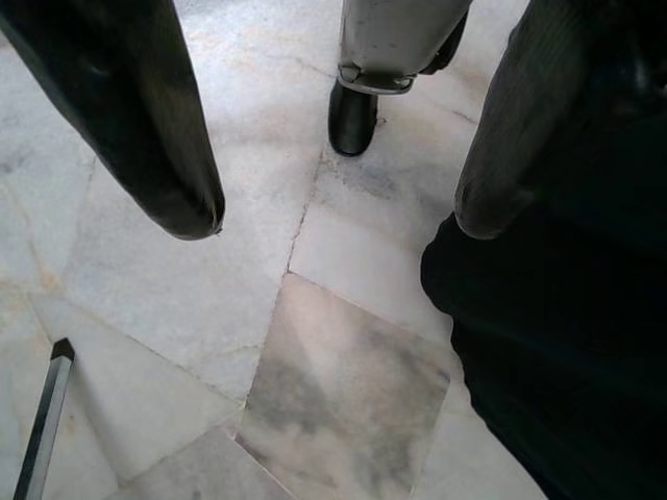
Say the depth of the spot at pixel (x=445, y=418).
The camera is 68.2 centimetres from the spot at pixel (x=445, y=418).
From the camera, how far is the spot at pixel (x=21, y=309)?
That's 63.1 centimetres.
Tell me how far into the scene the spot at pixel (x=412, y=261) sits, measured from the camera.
Depth: 64.6 centimetres.
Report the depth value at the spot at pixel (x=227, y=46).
Approximately 59.6 centimetres.
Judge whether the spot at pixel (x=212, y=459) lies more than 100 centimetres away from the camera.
Nope
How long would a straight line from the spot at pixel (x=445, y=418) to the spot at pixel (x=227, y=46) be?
The distance is about 67.0 centimetres.
